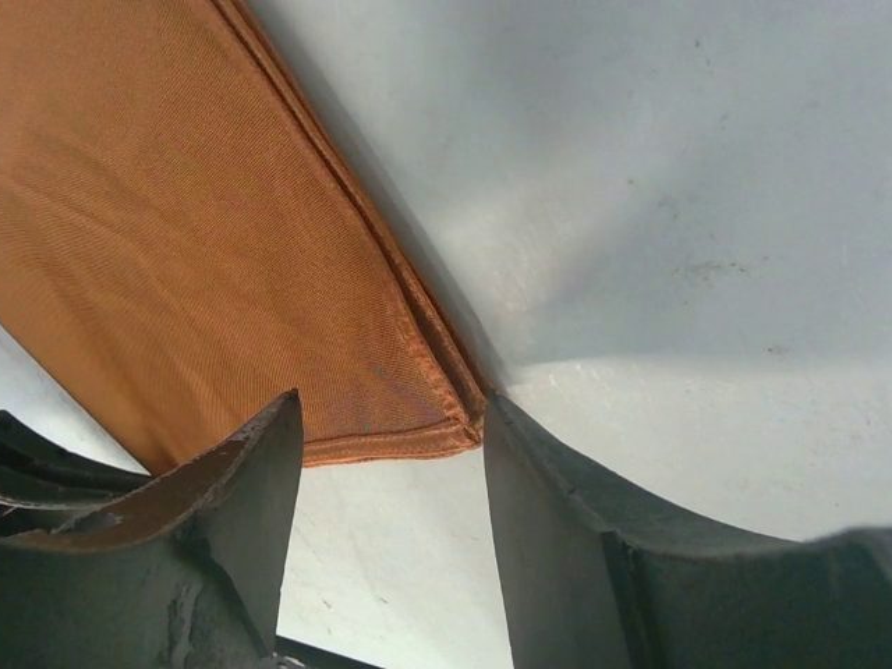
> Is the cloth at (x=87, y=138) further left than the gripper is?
Yep
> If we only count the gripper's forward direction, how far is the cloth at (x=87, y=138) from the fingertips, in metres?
The cloth at (x=87, y=138): 0.093 metres.
